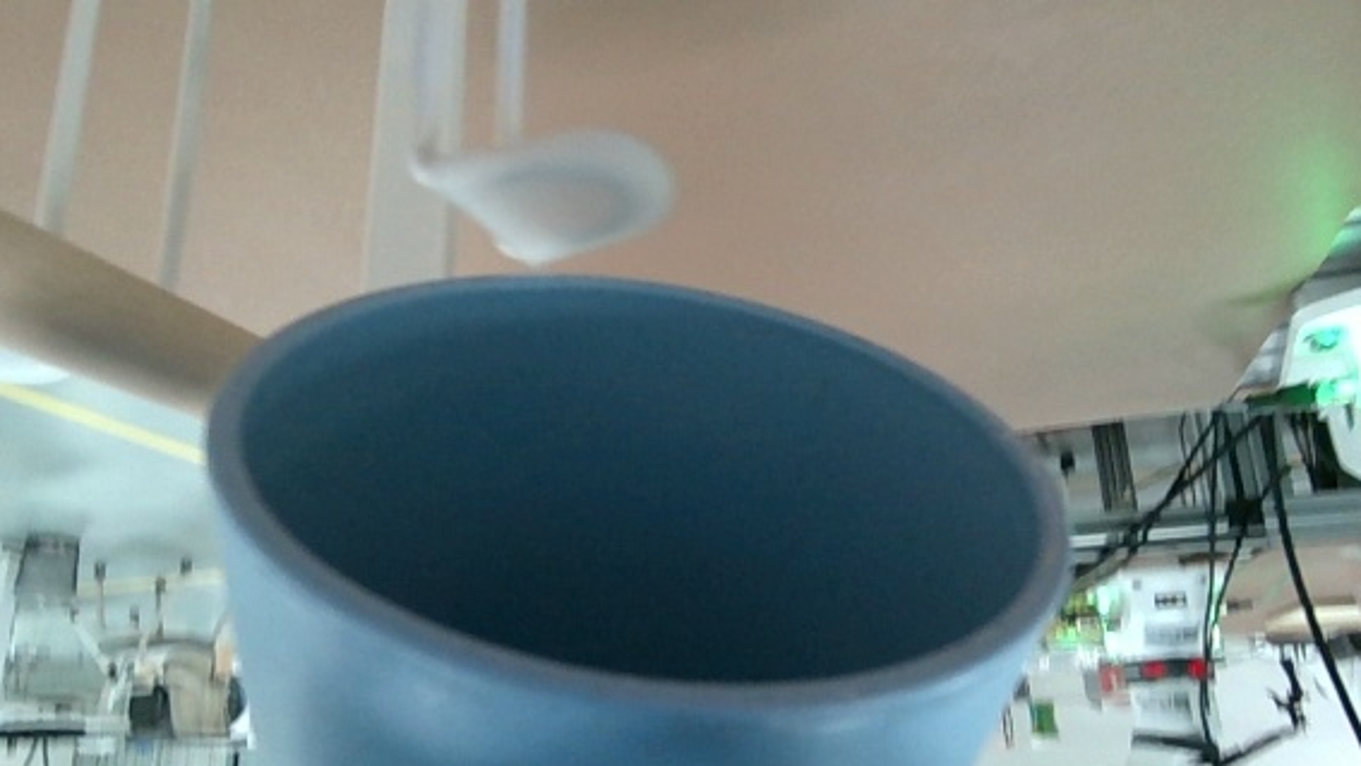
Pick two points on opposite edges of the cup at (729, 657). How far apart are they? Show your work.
Actual span ≈ 6.4 cm
Edge pixels: (241, 657), (1026, 657)
Span in the image = 1026 − 241 = 785 px
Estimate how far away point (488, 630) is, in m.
0.13
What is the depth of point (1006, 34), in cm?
29.8
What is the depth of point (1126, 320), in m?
0.51
